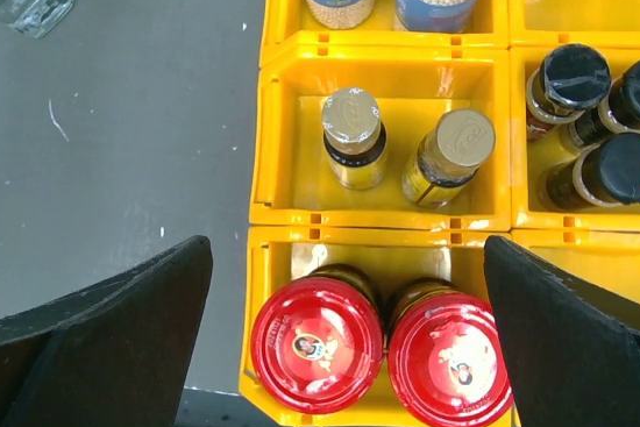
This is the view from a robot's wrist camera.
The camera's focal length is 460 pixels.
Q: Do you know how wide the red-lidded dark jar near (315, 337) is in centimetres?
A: 6.5
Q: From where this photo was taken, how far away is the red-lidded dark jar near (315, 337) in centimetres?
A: 22.1
